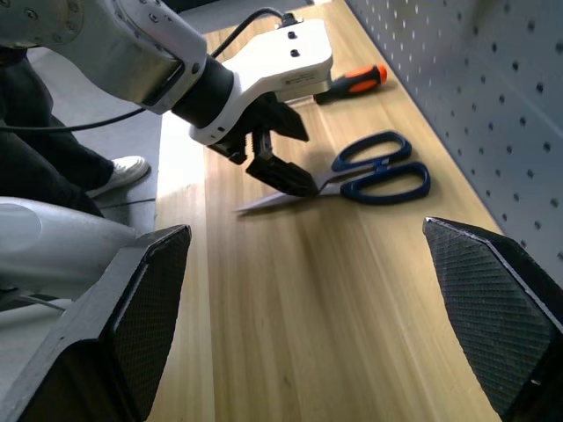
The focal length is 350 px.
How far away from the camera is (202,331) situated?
0.256 meters

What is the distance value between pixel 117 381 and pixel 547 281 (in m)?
0.082

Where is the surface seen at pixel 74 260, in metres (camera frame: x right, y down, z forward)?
(-0.206, 0.052, 0.350)

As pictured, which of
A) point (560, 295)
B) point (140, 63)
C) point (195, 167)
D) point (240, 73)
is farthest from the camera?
point (195, 167)

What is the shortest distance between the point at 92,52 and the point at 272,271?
0.190m

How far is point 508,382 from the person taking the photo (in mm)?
68

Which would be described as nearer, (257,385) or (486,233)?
(486,233)

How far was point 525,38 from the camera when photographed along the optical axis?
202 mm

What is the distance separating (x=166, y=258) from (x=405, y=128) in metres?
0.314

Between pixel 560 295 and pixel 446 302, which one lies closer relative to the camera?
pixel 560 295

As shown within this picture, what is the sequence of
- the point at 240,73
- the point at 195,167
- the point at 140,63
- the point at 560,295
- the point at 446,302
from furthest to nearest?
1. the point at 195,167
2. the point at 240,73
3. the point at 140,63
4. the point at 446,302
5. the point at 560,295

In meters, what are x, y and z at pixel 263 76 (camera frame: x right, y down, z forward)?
(-0.009, -0.093, 0.240)

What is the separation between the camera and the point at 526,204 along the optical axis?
237 millimetres

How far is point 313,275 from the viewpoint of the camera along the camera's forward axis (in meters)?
0.267

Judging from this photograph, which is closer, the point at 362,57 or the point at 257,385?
the point at 257,385

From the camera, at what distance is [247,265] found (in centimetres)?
28.2

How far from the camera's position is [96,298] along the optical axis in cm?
6.4

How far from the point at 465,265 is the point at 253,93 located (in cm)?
19.9

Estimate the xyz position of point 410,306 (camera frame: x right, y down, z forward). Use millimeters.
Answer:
(93, 67, 238)

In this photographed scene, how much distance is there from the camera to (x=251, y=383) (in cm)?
22.8

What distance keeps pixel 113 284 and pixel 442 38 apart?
1.072 ft

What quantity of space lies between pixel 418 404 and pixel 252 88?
0.751 ft

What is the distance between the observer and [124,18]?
0.630 ft
